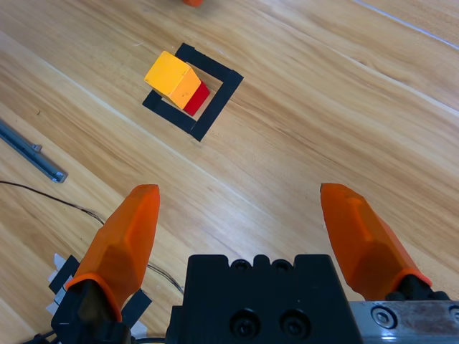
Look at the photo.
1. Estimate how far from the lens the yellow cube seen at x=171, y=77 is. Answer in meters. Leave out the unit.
0.299
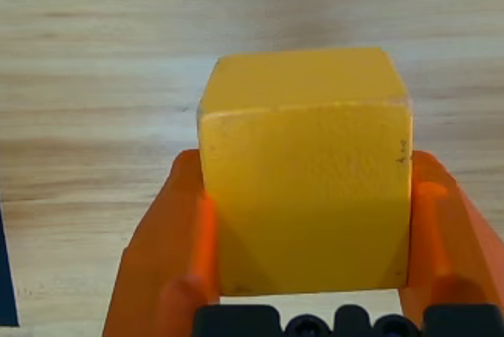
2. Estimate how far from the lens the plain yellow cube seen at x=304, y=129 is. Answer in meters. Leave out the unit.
0.116
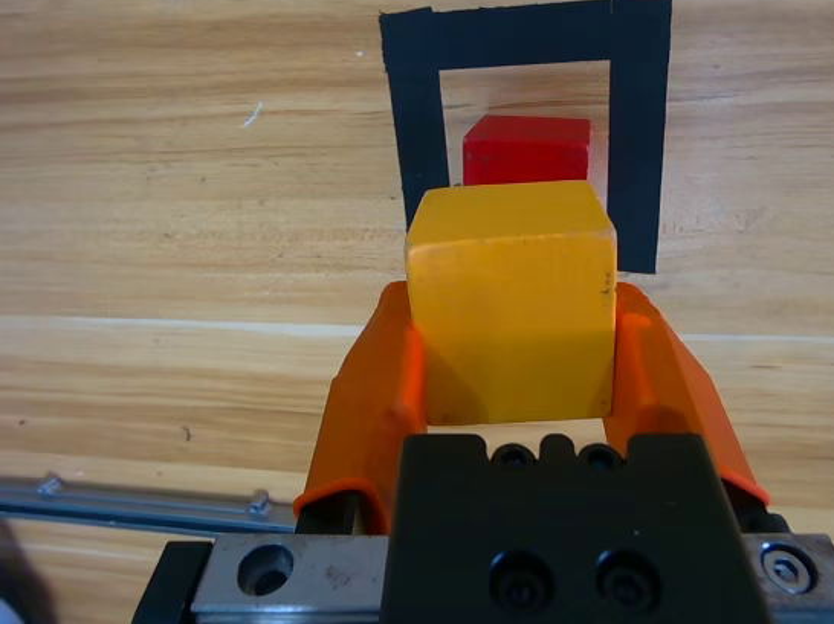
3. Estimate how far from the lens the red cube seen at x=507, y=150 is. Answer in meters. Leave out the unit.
0.187
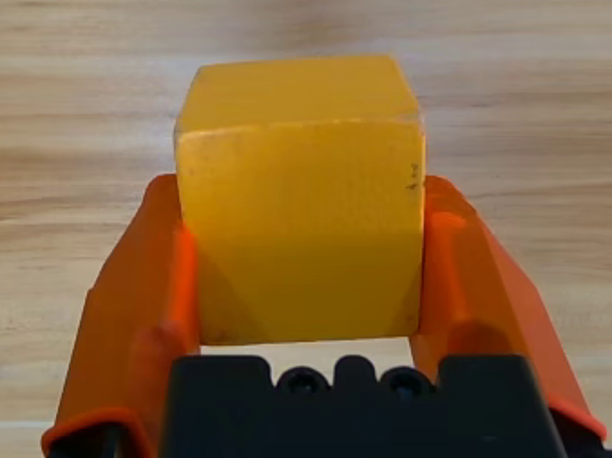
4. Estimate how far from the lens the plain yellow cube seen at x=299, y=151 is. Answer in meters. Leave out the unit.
0.116
